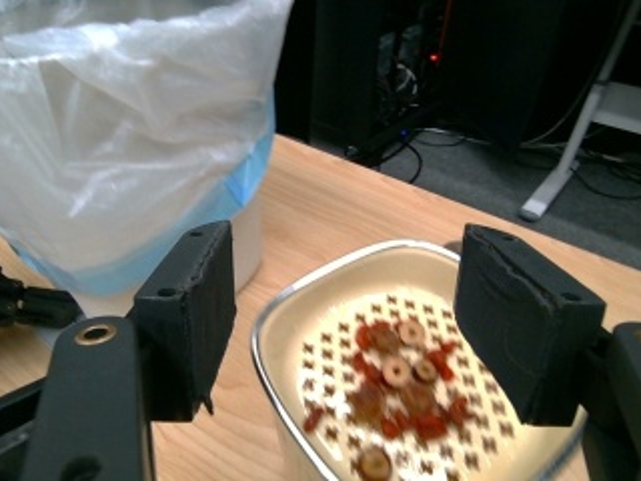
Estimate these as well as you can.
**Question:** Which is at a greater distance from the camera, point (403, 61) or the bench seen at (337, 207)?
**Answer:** point (403, 61)

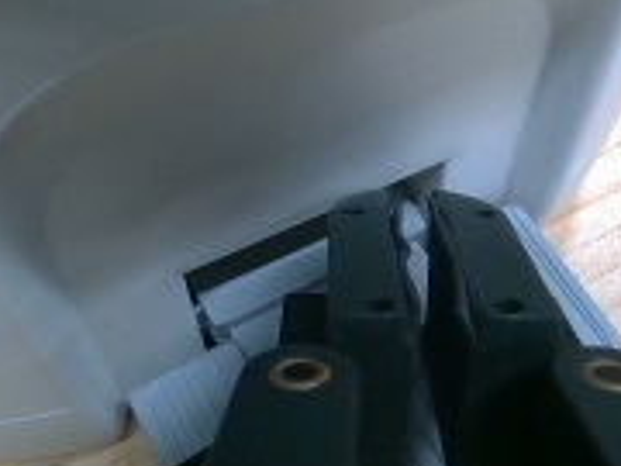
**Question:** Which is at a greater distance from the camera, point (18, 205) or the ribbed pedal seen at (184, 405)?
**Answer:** the ribbed pedal seen at (184, 405)

